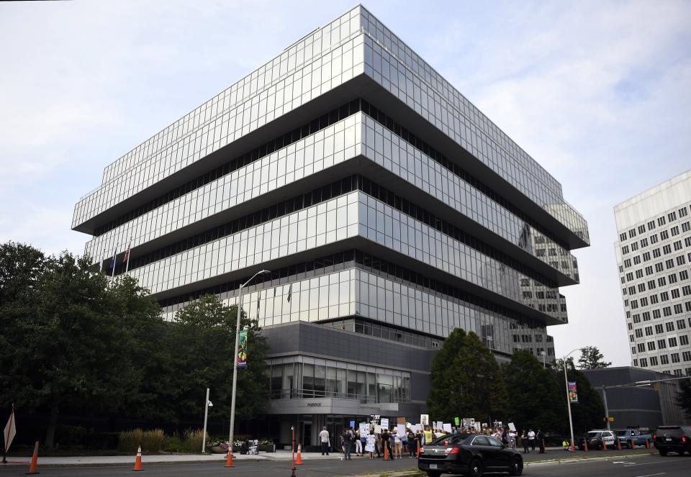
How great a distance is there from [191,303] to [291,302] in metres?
15.6

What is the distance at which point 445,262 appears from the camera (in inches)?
2689

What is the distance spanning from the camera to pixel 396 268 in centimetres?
6488

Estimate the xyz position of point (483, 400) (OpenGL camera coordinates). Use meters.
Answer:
(12.25, -14.39, -48.31)

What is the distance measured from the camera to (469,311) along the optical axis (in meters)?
74.9

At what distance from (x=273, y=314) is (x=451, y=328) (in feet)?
75.3

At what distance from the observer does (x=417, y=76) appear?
2596 inches

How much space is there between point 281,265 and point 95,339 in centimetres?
3479

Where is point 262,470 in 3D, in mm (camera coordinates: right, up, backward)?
(-3498, -9751, -22875)

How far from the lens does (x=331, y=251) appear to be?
61156 mm

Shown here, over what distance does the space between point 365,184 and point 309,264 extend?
11.4 m

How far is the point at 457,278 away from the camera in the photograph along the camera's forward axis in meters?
69.9

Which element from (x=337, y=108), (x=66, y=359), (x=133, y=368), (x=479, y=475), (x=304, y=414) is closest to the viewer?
(x=479, y=475)

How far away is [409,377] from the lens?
60281mm

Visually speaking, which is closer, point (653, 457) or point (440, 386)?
point (653, 457)

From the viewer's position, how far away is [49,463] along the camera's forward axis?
23.4m

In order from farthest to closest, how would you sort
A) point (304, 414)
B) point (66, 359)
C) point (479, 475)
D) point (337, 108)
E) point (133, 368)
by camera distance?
point (337, 108) → point (304, 414) → point (133, 368) → point (66, 359) → point (479, 475)

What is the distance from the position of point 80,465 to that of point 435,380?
35.4 m

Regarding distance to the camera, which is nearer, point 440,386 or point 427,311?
point 440,386

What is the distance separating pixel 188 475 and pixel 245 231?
51.4 m

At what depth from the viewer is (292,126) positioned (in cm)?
6781

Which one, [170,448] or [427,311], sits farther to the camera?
[427,311]

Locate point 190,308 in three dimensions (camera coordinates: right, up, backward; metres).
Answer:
(-13.55, -6.10, -47.50)
